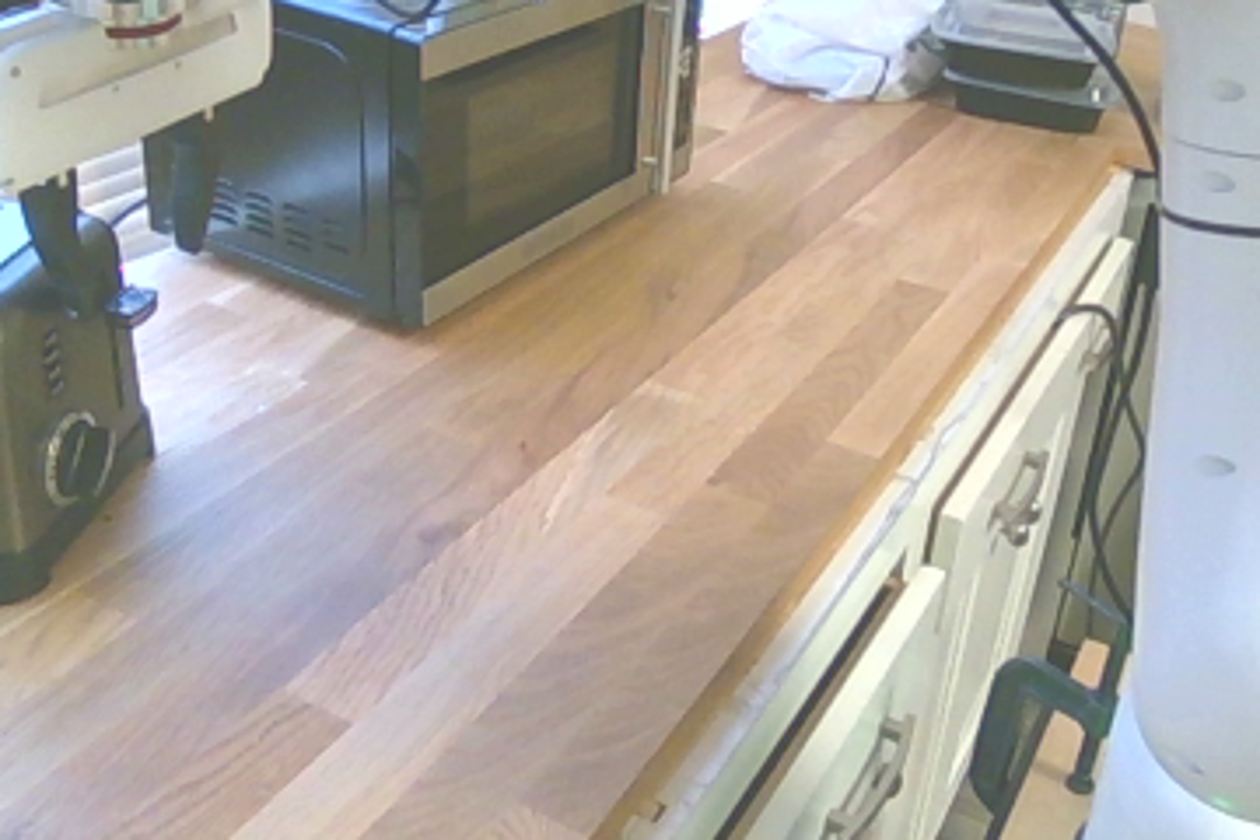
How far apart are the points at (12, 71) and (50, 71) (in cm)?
2.6
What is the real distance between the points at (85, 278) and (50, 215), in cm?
4.6
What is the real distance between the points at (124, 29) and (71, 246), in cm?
12.4
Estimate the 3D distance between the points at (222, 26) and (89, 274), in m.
0.157
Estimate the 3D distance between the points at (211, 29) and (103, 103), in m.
0.085
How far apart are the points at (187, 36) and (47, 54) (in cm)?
9.8
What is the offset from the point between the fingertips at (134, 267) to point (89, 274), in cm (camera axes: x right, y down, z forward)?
-0.3, 0.5, -4.8
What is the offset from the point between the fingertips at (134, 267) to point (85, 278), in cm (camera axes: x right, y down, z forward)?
-0.4, 0.6, -5.0
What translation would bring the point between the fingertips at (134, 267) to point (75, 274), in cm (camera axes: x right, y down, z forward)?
-0.6, 0.5, -5.8
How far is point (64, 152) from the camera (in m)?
0.706
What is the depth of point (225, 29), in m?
0.790
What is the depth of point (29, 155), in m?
0.686
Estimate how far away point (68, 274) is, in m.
0.757
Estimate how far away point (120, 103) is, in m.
0.731
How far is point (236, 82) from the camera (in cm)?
81.1
